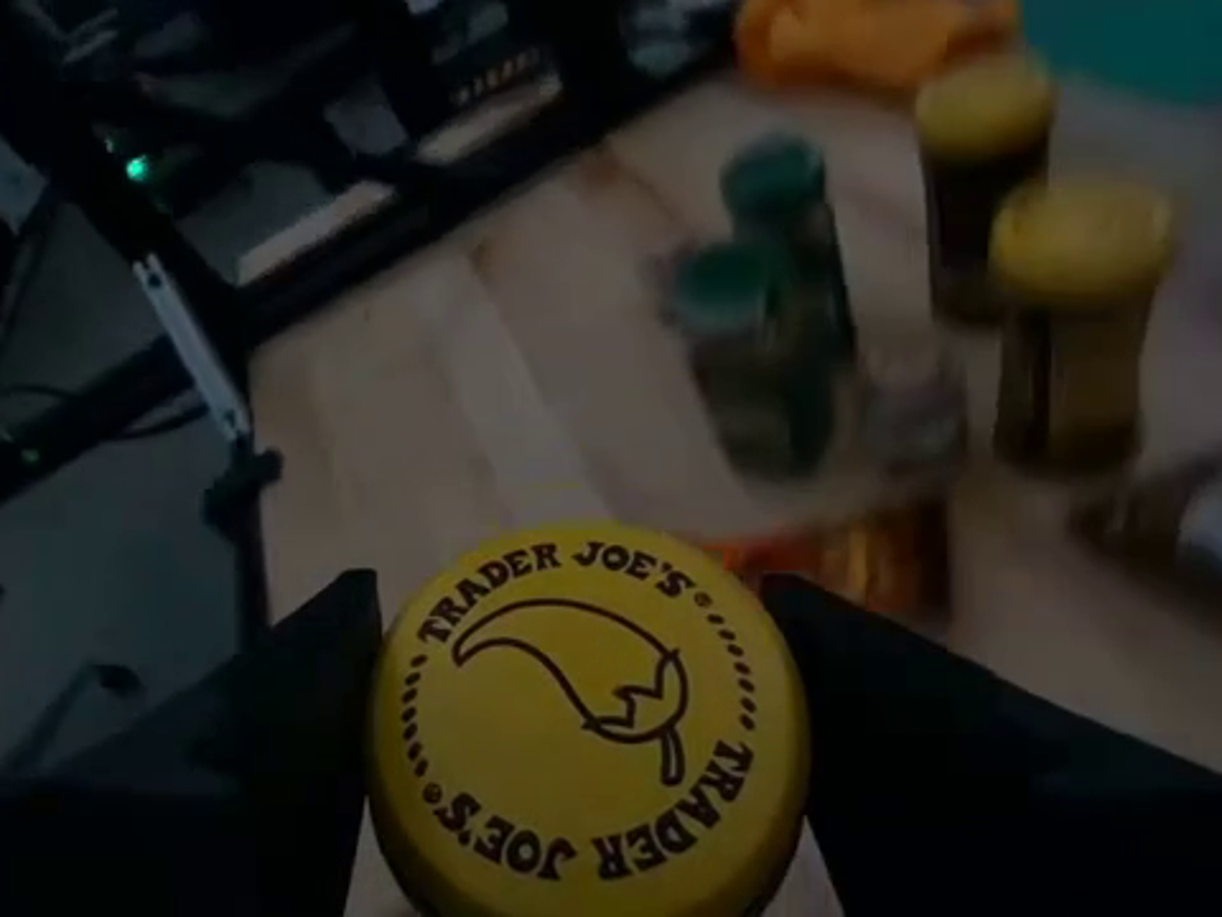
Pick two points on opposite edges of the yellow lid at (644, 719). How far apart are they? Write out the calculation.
Real size ≈ 4.4 cm
Endpoints: (370, 719), (805, 719)
Size in the image = 805 − 370 = 435 px
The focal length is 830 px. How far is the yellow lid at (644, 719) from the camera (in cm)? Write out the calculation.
Depth = focal length × real size ÷ size in the image = 830 × 4.4 ÷ 435 = 8.4 cm
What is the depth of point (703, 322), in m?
0.317
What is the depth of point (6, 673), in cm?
196.6
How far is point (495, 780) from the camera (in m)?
0.081
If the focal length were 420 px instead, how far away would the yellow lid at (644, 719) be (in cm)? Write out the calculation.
Depth = focal length × real size ÷ size in the image = 420 × 4.4 ÷ 435 = 4.2 cm
